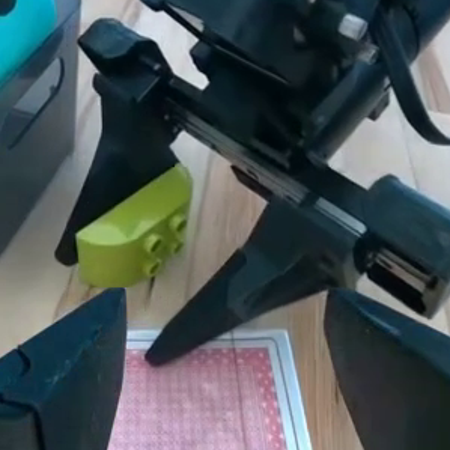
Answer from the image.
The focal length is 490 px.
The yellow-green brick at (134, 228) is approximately 3 centimetres in width.
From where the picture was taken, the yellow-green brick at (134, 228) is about 21 centimetres away.
